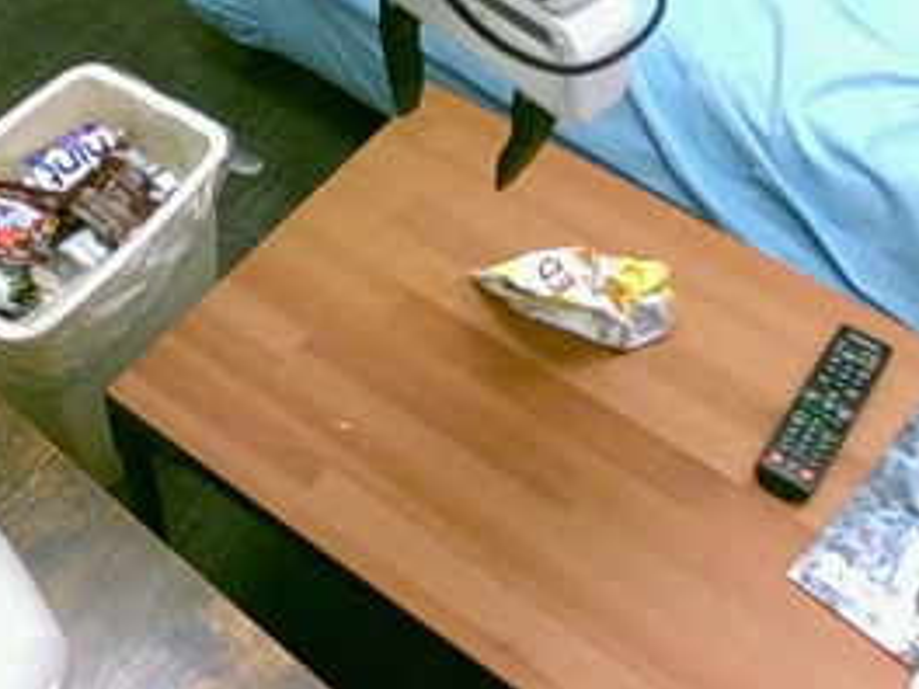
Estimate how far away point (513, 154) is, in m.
0.81
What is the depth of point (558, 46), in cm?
71.5
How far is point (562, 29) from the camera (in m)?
0.69
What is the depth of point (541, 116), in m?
0.79
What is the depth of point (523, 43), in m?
0.74
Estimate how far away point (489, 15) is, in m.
0.75
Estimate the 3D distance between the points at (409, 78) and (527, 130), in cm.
10.0
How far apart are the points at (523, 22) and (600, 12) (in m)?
0.05
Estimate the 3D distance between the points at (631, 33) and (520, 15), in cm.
6.0
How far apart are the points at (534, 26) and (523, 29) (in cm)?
0.7
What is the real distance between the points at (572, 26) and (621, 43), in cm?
3.9
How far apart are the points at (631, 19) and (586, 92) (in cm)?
4.5
